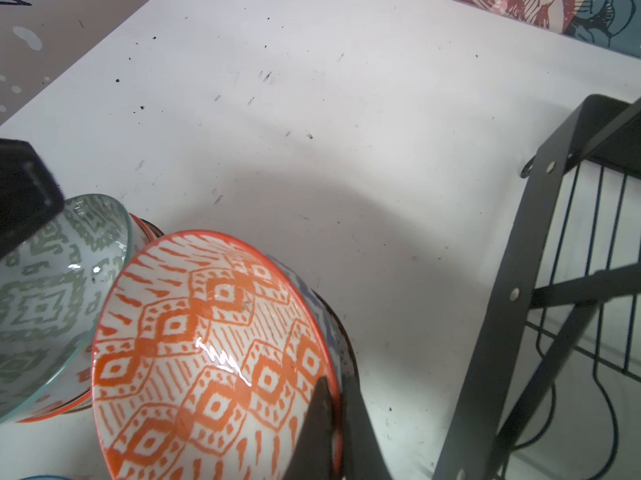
**Question:** Relative to the camera, is the surface at (424,349) farther off than the surface at (221,77)?
A. Yes
B. No
**Answer:** B. No

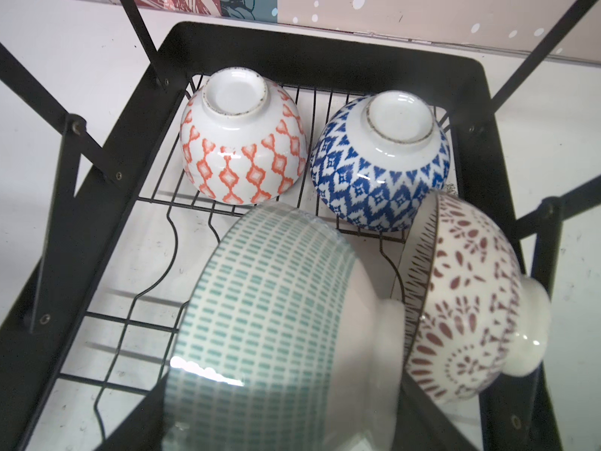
**Question:** Relative to the camera, is the blue bowl located at (381,167) farther off than the surface at (376,72)?
A. No
B. Yes
**Answer:** A. No

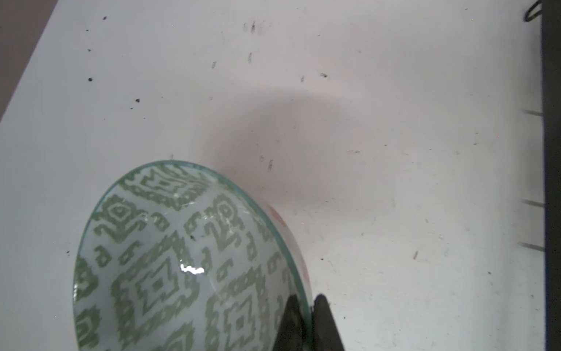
**Question:** Relative to the camera, is the surface at (450,307) farther off than the surface at (53,265)?
A. Yes
B. No
**Answer:** B. No

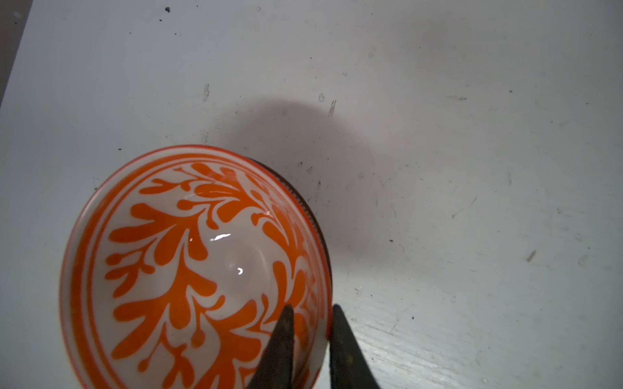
**Question:** Relative to the camera, is the orange-patterned bowl located at (189,269) farther off than the surface at (102,164)?
A. No
B. Yes
**Answer:** A. No

